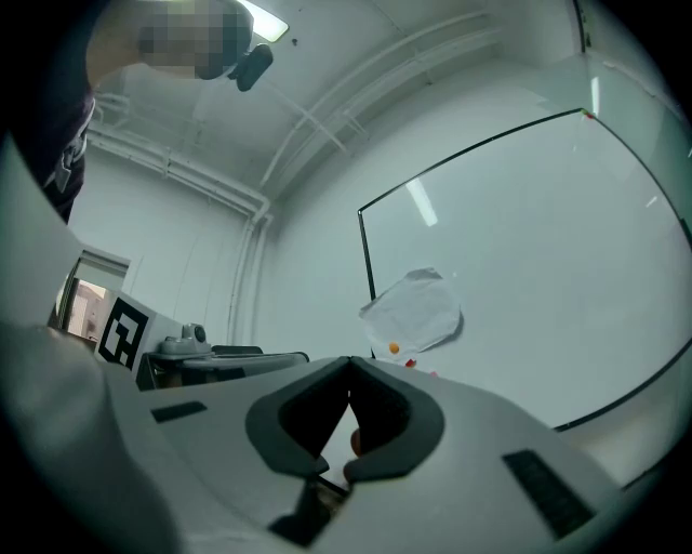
* **point 304,278 z-depth:** 147.1 cm
* **point 461,180 depth:** 44.0 cm
* **nearest pick (point 450,221, point 481,302):** point 481,302
* **point 304,278 distance from point 450,221:** 126.7 cm
* **depth to point 425,239:** 48.3 cm
* **point 348,127 depth:** 163.3 cm
* **measured depth of point 295,165:** 196.5 cm
* **3D distance between point 425,239 and point 481,302:** 24.8 cm
